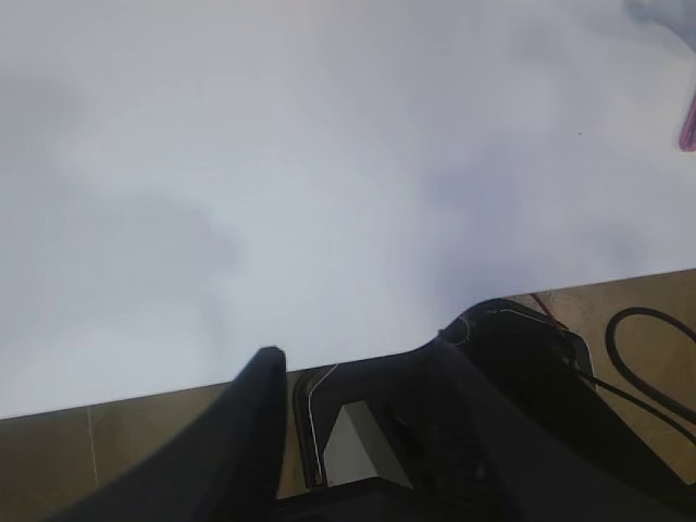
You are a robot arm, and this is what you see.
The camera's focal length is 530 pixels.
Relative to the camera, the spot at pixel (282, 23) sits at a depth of 33.9 cm.
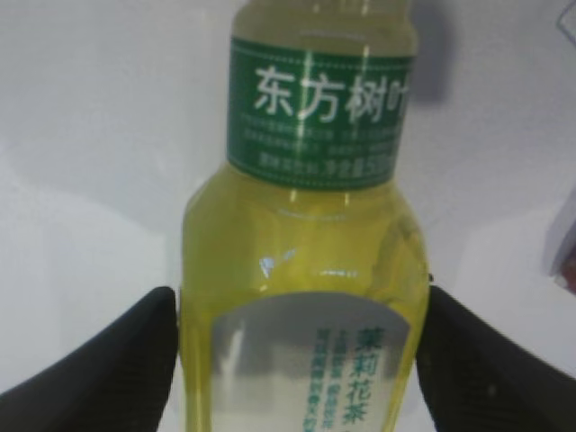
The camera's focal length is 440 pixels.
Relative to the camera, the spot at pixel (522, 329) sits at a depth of 17.2 cm.
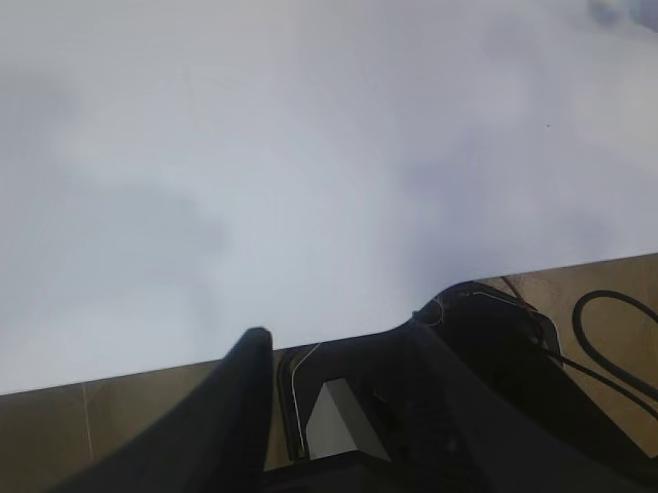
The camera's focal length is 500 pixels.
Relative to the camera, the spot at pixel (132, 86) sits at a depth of 32.4 cm.
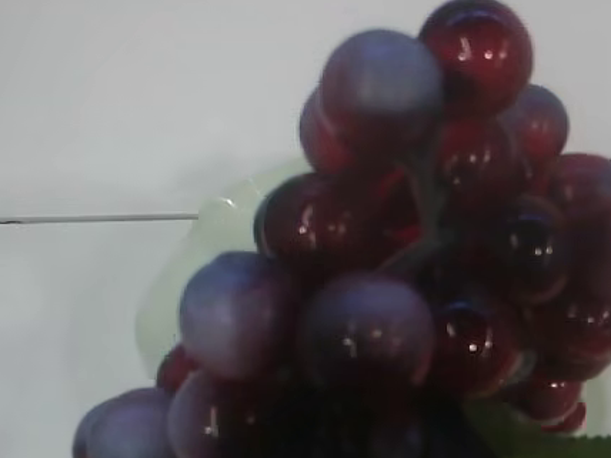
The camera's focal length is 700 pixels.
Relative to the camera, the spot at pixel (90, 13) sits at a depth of 52.3 cm.
